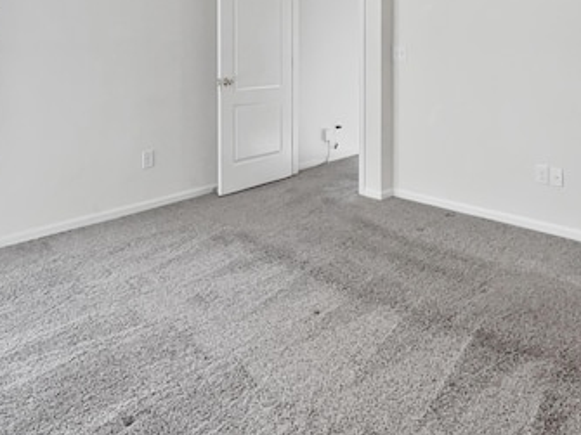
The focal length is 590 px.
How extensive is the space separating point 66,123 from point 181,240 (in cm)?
111

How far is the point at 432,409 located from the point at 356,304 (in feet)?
2.88

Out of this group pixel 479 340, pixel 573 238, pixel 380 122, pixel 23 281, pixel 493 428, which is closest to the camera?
pixel 493 428

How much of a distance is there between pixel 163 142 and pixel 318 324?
8.05 ft

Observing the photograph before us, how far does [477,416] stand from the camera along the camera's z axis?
78.9 inches

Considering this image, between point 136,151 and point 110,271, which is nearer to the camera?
point 110,271

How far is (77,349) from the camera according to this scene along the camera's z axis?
8.22ft

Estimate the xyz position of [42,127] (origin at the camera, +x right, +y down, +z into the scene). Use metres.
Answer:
(-1.60, -0.59, 3.83)

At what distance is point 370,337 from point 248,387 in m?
0.62

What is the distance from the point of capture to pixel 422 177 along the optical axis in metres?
4.60

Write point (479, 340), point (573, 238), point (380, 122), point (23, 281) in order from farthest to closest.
point (380, 122) > point (573, 238) > point (23, 281) > point (479, 340)

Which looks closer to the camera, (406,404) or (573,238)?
(406,404)

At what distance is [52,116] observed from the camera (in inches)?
152

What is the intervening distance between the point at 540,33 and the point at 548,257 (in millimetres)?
1440

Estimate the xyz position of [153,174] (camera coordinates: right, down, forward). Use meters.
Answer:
(-1.05, -0.34, 4.56)

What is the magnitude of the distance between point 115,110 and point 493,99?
267 cm

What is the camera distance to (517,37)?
12.5ft

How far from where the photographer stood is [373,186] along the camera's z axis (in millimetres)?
4776

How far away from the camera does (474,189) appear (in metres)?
4.29

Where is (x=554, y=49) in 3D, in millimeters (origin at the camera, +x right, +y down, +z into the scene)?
(1681, -1074, 3652)

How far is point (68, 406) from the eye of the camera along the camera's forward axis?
83.2 inches

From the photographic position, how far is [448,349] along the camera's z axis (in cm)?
245
